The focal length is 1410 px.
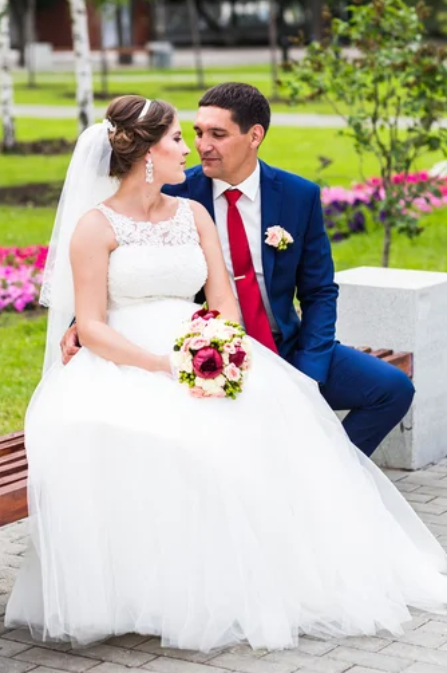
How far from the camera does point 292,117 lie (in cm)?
2643

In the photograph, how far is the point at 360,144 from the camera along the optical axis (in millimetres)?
9925

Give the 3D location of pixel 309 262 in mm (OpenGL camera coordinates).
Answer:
(355, 306, -5785)

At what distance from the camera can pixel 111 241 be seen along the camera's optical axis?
5076 millimetres

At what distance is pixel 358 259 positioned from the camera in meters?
12.3

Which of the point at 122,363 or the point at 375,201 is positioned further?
the point at 375,201

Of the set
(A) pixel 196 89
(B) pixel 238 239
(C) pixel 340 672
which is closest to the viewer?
(C) pixel 340 672

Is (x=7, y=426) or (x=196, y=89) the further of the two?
(x=196, y=89)

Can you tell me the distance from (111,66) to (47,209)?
33.0m

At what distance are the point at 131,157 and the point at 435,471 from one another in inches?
104

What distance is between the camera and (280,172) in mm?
5746

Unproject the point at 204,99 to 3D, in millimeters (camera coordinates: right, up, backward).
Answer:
(-77, 937, -5565)

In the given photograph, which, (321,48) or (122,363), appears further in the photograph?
(321,48)

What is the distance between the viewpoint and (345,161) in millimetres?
19085

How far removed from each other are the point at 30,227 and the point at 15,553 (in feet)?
28.3

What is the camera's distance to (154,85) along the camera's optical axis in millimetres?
35460

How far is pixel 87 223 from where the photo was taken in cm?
507

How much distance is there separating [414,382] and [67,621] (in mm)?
2803

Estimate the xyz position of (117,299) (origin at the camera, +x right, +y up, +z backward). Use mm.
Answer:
(-391, 135, -5156)

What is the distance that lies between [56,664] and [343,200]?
10.0 metres

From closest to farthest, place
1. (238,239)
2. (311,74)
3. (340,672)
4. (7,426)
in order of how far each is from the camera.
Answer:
(340,672) < (238,239) < (7,426) < (311,74)

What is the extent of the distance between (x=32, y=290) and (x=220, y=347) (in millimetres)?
5963

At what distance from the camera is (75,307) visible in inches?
199
